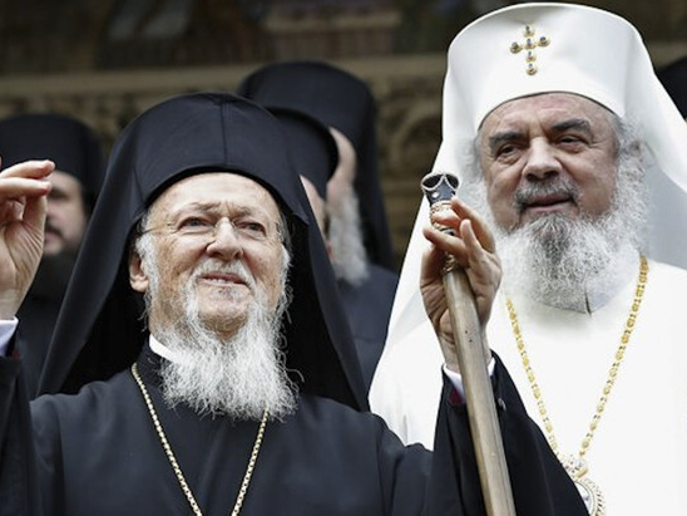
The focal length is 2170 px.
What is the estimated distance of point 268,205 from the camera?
18.5ft

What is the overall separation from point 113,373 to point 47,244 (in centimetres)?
248

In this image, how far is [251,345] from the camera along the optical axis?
5.49 meters

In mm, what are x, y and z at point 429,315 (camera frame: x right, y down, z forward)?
(197, 132, 4981)

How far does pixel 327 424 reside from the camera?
5438 mm

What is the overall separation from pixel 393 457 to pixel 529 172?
111 cm

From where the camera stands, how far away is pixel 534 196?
608 cm

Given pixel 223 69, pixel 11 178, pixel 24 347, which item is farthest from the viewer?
pixel 223 69

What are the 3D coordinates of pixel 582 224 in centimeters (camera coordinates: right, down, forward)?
(67, -10, 613)

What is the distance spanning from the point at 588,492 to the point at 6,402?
66.3 inches

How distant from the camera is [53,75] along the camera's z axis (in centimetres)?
1164

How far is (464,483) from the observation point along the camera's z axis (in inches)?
190

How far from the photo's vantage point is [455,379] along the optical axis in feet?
15.9

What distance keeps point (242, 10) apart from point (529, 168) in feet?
19.2

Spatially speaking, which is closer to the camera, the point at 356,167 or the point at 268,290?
the point at 268,290

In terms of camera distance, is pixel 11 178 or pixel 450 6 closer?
pixel 11 178

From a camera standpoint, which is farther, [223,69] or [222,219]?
[223,69]

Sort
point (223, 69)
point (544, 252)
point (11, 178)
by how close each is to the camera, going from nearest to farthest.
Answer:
point (11, 178), point (544, 252), point (223, 69)

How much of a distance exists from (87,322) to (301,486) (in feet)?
2.53

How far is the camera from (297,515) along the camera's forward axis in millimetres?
5163

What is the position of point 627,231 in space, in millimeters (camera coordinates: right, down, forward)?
(806, -75, 6191)

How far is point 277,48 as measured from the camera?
11.6 m

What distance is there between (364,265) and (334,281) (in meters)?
2.34
